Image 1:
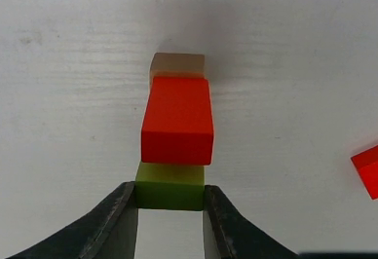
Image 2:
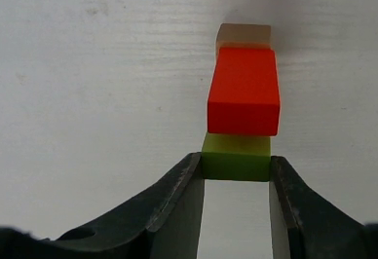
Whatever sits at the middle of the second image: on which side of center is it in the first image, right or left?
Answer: left
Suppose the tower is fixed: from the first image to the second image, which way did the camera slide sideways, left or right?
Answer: left
